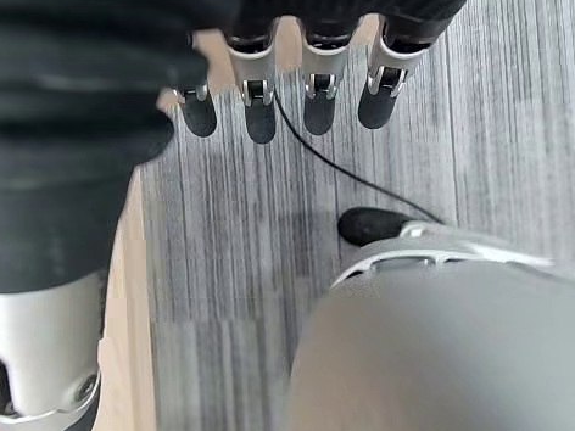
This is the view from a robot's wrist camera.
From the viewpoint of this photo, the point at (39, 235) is 56 millimetres away.
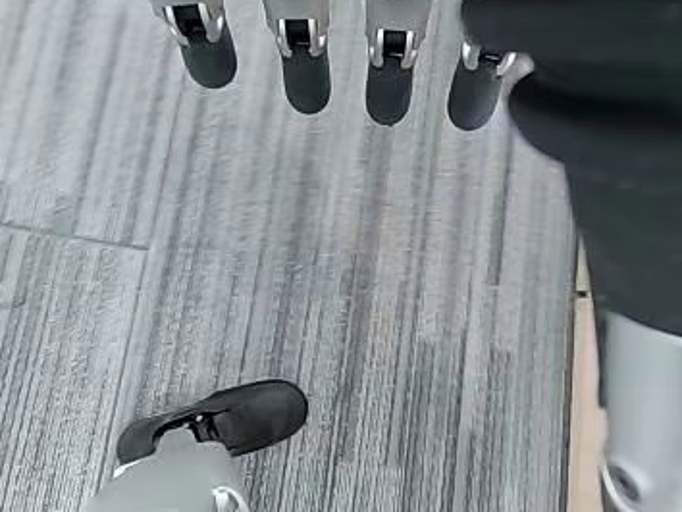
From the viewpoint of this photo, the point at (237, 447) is 572 millimetres away.
